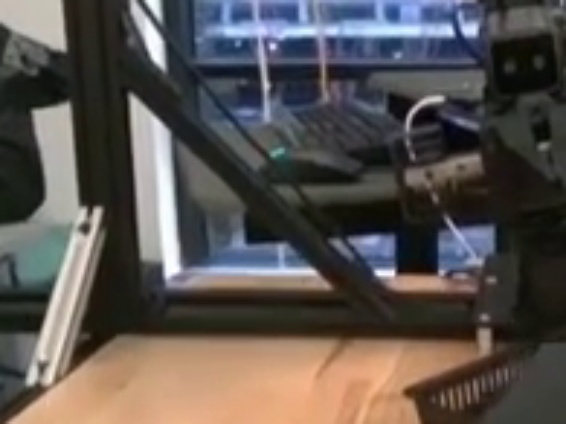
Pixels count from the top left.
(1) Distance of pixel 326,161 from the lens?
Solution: Looks like 115.9 cm.
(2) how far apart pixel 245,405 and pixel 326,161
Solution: I get 51.4 cm.
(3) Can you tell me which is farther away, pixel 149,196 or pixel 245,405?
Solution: Pixel 149,196, it's more distant.
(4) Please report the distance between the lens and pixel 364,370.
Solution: About 73.3 cm.
